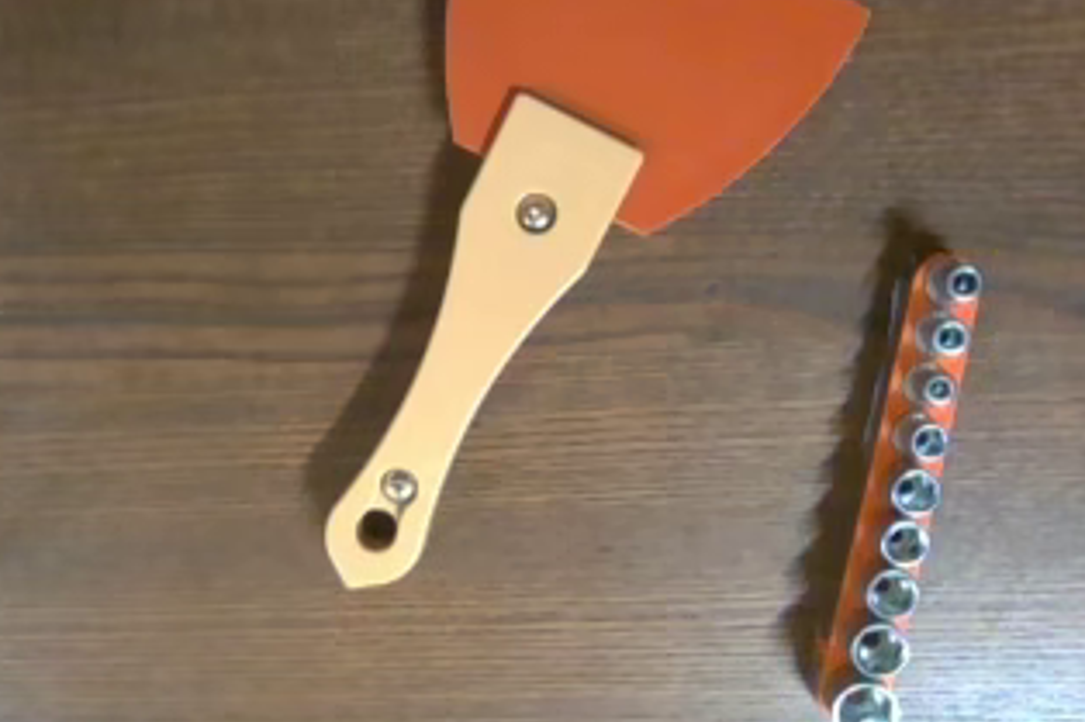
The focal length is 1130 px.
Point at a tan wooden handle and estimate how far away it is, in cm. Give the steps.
Location: (558, 171)
Edge pixels: (362, 585), (580, 122)
Apparent size = √((580 − 362)² + (585 − 122)²) = 512 px
Real size ≈ 12.7 cm
Distance from the camera = focal length × real size ÷ apparent size = 1130 × 12.7 ÷ 512 = 28.0 cm
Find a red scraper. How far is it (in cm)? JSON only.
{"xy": [647, 46], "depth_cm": 26.8}
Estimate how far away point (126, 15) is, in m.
0.291
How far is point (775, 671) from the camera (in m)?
0.297
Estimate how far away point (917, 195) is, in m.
0.280
